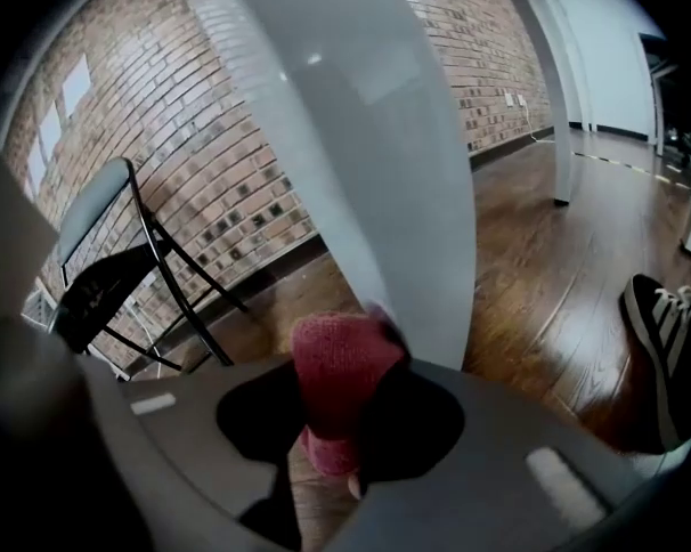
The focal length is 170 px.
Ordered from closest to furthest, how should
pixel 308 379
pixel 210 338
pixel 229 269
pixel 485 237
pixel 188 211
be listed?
1. pixel 308 379
2. pixel 210 338
3. pixel 485 237
4. pixel 188 211
5. pixel 229 269

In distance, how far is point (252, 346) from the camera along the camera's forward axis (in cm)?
48.1

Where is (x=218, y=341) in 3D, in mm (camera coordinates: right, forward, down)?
(-506, 579, 269)

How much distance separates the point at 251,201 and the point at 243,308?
1.381 ft

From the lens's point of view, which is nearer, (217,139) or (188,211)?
(217,139)

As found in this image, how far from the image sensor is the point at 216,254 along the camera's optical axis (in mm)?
598

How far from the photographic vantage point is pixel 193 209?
49.1 centimetres

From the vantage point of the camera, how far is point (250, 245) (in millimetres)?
629

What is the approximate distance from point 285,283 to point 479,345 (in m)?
0.655

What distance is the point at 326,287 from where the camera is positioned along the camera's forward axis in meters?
0.545

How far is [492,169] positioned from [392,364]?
1196 mm

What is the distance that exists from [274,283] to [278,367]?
720mm

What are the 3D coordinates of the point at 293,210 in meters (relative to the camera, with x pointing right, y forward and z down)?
(-0.199, 0.619, -0.251)

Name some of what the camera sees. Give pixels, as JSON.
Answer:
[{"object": "table leg", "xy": [352, 152]}]

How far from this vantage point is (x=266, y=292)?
702mm

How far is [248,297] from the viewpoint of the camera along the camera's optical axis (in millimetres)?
724

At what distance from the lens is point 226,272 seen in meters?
0.645

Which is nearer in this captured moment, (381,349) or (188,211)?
(381,349)
